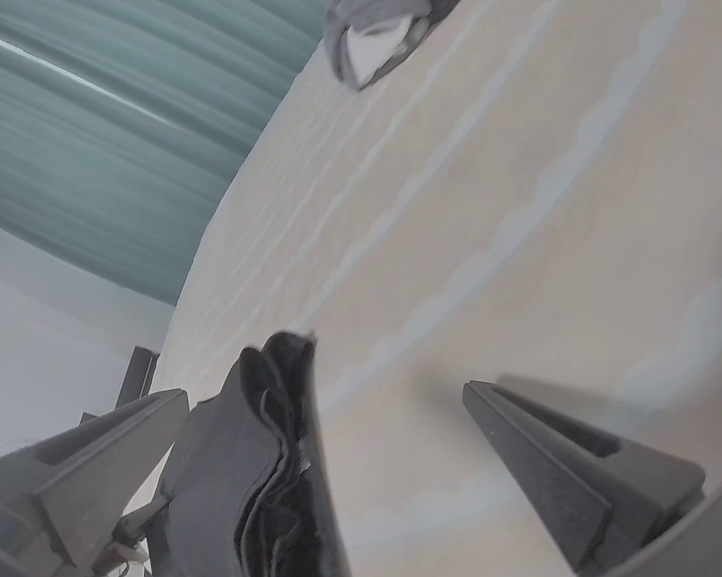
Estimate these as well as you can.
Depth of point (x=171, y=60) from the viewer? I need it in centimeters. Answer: Looks like 104.6 cm.
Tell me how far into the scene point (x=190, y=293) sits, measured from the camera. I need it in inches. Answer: Maybe 35.7 in.
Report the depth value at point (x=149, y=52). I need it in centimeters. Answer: I'd estimate 97.8 cm.
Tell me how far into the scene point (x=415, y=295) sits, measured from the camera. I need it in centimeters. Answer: It's about 15.3 cm away.
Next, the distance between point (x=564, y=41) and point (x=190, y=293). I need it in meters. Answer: I get 1.052 m.
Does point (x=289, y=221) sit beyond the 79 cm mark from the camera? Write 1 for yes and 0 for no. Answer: 0
